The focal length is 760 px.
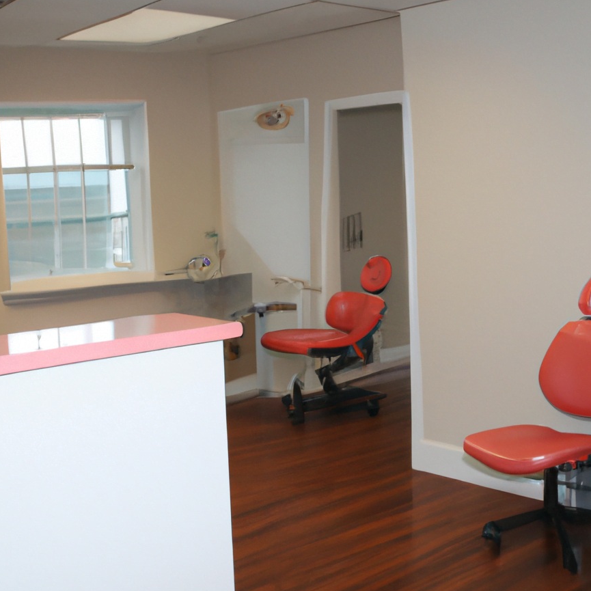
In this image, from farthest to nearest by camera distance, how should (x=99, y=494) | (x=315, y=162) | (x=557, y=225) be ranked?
(x=315, y=162) → (x=557, y=225) → (x=99, y=494)

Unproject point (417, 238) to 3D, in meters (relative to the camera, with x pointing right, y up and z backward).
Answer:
(0.67, 0.32, -4.14)

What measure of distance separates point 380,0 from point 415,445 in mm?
2396

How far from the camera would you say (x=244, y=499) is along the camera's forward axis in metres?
3.87

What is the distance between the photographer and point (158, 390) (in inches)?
79.8

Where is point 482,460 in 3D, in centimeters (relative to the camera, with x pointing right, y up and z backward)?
(78, -69, -313)

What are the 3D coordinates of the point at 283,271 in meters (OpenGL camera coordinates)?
(-0.09, 0.18, -5.68)

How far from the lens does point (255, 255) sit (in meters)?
5.83

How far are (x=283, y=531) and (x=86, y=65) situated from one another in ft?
12.0

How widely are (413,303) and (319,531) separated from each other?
139cm

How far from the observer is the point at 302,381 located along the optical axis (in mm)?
5608

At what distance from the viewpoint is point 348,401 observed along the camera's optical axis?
5.69 metres

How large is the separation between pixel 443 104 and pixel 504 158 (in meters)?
0.47

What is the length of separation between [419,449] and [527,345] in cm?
92

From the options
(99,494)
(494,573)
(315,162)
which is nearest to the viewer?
(99,494)

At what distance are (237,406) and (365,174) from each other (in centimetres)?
197

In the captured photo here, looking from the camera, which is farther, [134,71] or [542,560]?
[134,71]

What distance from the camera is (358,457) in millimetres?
4495

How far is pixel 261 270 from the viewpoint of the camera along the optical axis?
228 inches

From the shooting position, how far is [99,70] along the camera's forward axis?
5498 millimetres

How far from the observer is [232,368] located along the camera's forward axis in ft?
19.5

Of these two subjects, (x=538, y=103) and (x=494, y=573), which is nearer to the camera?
(x=494, y=573)

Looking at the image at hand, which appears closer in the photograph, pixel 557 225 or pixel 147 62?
pixel 557 225
